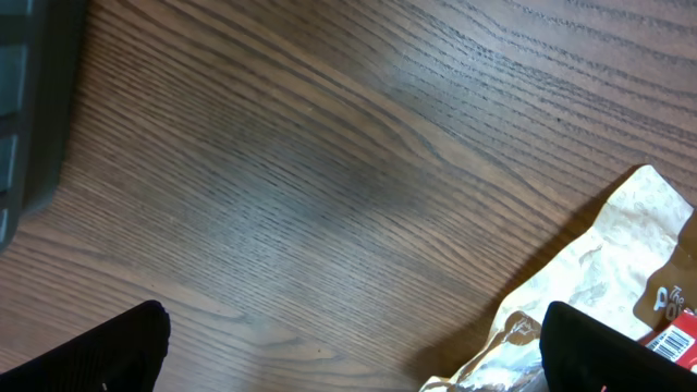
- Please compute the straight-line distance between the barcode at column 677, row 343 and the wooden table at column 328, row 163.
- approximately 20.4 centimeters
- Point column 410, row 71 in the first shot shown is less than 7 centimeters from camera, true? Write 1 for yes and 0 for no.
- 0
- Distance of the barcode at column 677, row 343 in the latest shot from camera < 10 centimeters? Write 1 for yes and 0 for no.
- 0
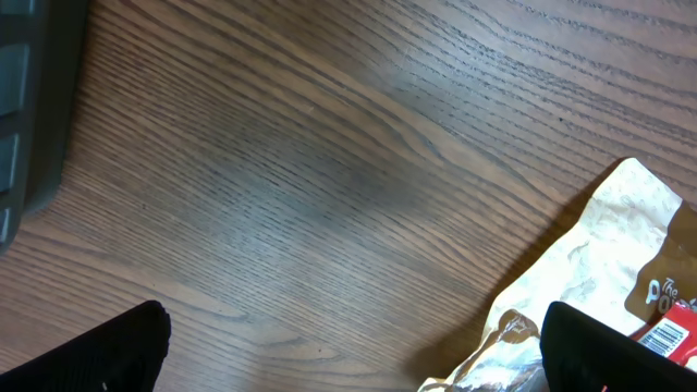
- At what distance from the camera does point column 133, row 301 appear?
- approximately 23.5 centimeters
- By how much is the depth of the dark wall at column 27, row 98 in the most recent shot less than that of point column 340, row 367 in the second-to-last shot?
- 11.2 centimeters
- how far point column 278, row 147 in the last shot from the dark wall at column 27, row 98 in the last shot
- approximately 10.2 centimeters
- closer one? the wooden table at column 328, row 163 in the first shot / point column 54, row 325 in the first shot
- the wooden table at column 328, row 163 in the first shot
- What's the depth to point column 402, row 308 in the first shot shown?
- approximately 22.5 centimeters
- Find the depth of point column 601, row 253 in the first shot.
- approximately 18.4 centimeters
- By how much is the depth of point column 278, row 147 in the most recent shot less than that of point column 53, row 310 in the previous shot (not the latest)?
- 5.5 centimeters
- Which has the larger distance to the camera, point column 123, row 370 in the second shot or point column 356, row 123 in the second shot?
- point column 356, row 123 in the second shot
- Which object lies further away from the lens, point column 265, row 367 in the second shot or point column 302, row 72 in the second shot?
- point column 265, row 367 in the second shot
